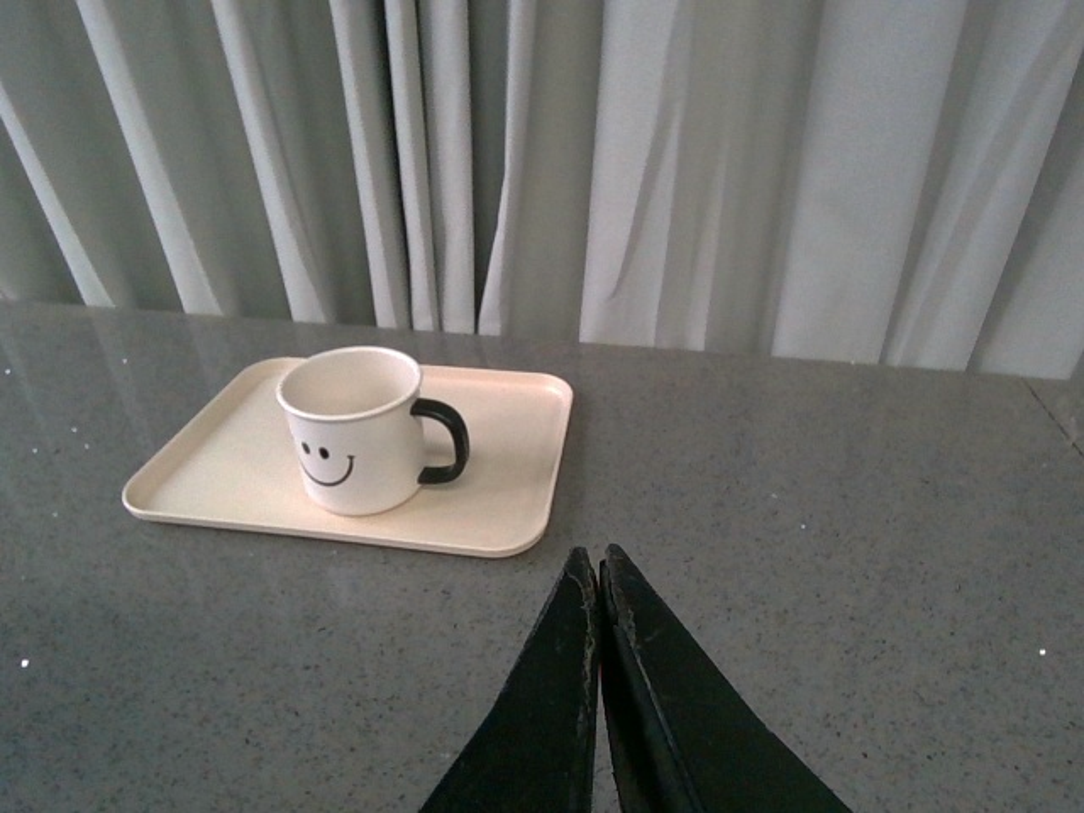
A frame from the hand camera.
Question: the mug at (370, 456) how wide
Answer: approximately 4.0 inches

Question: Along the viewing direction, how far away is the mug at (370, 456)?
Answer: approximately 17.1 inches

